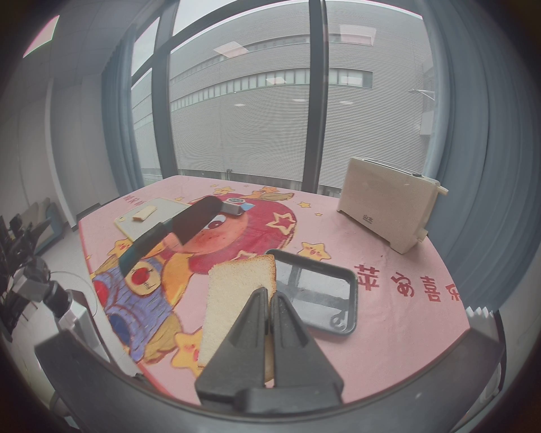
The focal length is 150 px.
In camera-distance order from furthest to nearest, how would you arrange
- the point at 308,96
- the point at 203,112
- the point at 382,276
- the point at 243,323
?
1. the point at 203,112
2. the point at 308,96
3. the point at 382,276
4. the point at 243,323

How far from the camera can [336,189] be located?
0.809 m

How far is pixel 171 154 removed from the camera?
1335mm

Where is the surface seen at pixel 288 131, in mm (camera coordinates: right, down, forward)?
(111, -534, 836)

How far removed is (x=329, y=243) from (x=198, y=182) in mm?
639

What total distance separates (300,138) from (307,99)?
0.245 metres

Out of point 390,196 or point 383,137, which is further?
point 383,137

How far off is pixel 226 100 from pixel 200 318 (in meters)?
1.242

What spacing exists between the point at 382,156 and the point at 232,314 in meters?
0.896

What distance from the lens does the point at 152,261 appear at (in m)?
0.232

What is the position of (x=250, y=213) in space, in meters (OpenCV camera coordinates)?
(-0.055, -0.009, 0.401)

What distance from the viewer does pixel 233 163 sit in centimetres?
111.8

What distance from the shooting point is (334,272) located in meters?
0.223

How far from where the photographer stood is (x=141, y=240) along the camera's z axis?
189 mm

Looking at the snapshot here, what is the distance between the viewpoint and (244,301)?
8.6 cm

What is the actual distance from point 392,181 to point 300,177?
28.69 inches

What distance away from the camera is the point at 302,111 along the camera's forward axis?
743 mm

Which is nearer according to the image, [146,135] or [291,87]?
[291,87]

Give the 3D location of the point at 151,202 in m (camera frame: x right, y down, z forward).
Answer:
(-0.446, -0.055, 0.460)

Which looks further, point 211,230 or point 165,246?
point 211,230

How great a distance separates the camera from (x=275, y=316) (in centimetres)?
6.7

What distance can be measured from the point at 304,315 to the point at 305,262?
0.090 metres

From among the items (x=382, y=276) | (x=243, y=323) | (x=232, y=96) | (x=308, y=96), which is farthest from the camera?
(x=232, y=96)
